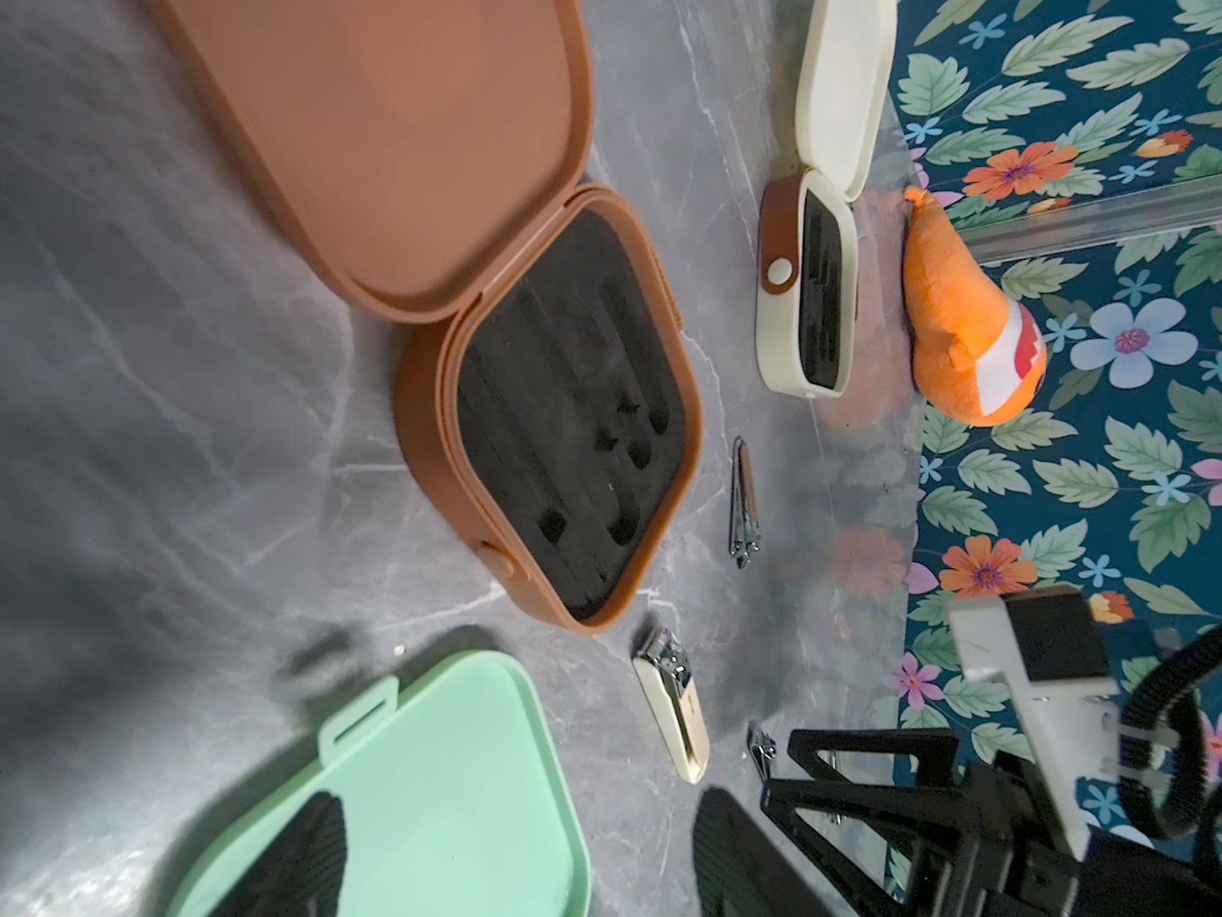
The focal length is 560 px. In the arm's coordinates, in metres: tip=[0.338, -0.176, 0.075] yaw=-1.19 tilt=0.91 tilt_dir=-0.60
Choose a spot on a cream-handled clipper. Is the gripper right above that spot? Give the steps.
Cream-handled clipper: at (665, 676)
Going straight down, the gripper lands at: (353, 721)
Error right in the picture ≈ 0.133 m
Error up in the picture ≈ -0.019 m, after correcting for the viewing angle (in raw pixels, the point is above the landing spot)
Picture right, in the arm's axes = (cos(yaw), sin(yaw)) = (cos(-1.19), sin(-1.19)) = (0.372, -0.928)
Picture up, in the arm's axes = (-sin(yaw), cos(yaw)) = (0.928, 0.372)
Move = error right × picture right + error up × picture up = 0.133 × (0.372, -0.928) + (-0.019) × (0.928, 0.372) = (0.032, -0.130) m
Target = tip + move = (0.338, -0.176) + (0.032, -0.130) = (0.370, -0.306) m
Length of the move = √(0.032² + (-0.130)²) = 0.134 m
Lined up (within 0.02 m)? 0.134 ≥ 0.02, so no
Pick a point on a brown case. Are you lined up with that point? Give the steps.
Brown case: at (404, 115)
Going straight down, the gripper lands at: (353, 721)
Error right in the picture ≈ 0.000 m
Error up in the picture ≈ 0.127 m
Picture right, in the arm's axes = (cos(yaw), sin(yaw)) = (cos(-1.19), sin(-1.19)) = (0.372, -0.928)
Picture up, in the arm's axes = (-sin(yaw), cos(yaw)) = (0.928, 0.372)
Move = error right × picture right + error up × picture up = 0.000 × (0.372, -0.928) + 0.127 × (0.928, 0.372) = (0.118, 0.047) m
Target = tip + move = (0.338, -0.176) + (0.118, 0.047) = (0.456, -0.129) m
Length of the move = √(0.118² + 0.047²) = 0.127 m
Lined up (within 0.02 m)? 0.127 ≥ 0.02, so no
